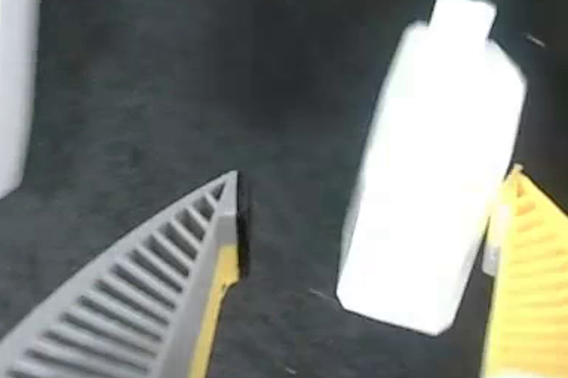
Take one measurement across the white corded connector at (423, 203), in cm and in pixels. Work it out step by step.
Physical size: about 6.0 cm
Endpoints: (390, 324), (480, 0)
Size in pixels = sqrt((480 - 390)^2 + (324 - 0)^2) = 336 px
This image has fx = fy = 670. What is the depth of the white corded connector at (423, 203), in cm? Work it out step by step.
Distance = focal length * physical size / size in pixels = 670 * 6.0 / 336 = 12.0 cm
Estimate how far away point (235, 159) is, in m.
0.14
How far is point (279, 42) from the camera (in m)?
0.14
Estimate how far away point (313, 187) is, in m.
0.14
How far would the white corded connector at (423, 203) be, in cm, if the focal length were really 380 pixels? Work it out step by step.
Distance = focal length * physical size / size in pixels = 380 * 6.0 / 336 = 6.8 cm
